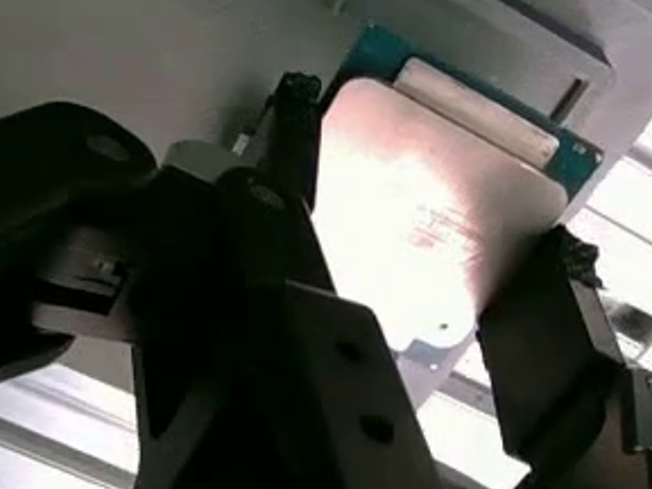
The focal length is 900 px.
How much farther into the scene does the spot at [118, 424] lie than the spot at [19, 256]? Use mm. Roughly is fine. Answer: ~153 mm
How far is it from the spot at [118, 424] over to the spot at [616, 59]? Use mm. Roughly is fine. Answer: ~162 mm
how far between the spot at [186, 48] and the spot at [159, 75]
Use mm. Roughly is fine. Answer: ~9 mm
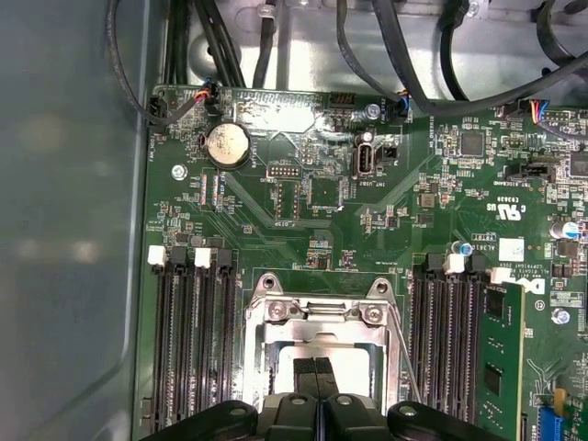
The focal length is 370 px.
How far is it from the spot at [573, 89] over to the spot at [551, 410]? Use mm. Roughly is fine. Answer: ~170 mm
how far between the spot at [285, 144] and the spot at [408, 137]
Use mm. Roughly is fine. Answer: ~62 mm
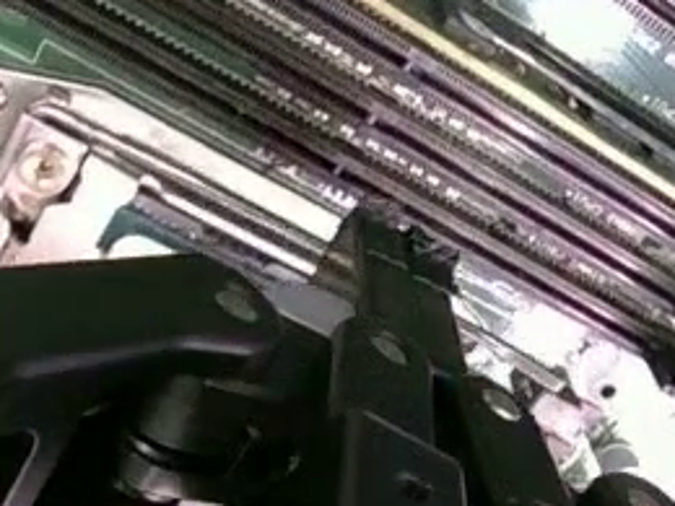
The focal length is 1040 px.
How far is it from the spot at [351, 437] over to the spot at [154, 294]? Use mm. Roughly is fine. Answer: ~27 mm
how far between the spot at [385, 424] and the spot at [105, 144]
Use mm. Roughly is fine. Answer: ~88 mm
